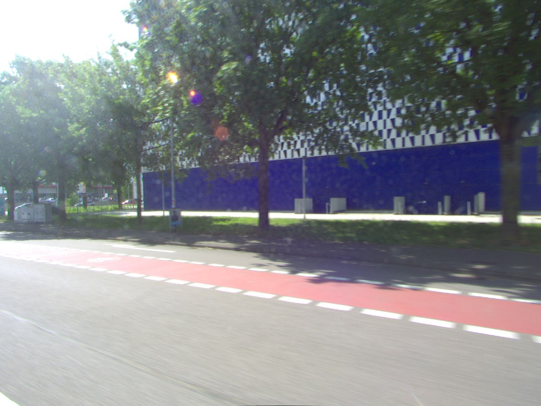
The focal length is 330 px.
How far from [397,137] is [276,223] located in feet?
41.0

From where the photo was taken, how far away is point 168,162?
22.8 meters

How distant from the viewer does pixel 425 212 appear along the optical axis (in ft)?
81.9

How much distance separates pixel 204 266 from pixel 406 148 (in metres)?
21.5

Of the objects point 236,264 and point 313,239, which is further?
point 313,239

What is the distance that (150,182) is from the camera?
1702 inches

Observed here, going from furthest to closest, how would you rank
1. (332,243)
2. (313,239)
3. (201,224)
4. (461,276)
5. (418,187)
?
(418,187)
(201,224)
(313,239)
(332,243)
(461,276)

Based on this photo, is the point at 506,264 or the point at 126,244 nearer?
the point at 506,264

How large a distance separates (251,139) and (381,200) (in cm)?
1347

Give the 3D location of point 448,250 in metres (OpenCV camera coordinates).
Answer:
(5.69, 1.46, 10.42)

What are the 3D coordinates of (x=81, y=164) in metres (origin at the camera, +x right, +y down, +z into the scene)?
(-18.44, -3.58, 33.04)

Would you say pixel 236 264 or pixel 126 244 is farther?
pixel 126 244

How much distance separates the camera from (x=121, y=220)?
27460 mm

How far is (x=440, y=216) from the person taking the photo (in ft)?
70.2

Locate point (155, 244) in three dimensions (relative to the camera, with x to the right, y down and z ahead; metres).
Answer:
(-4.96, 1.72, 14.45)

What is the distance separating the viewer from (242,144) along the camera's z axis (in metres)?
16.4

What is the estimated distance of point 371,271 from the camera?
8.10m

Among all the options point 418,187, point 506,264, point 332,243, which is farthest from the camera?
point 418,187

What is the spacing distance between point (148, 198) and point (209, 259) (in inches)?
1430

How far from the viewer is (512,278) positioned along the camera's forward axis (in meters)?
7.06

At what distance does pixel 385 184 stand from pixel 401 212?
10.1 feet

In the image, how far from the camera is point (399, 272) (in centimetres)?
790

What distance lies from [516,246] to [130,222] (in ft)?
77.7
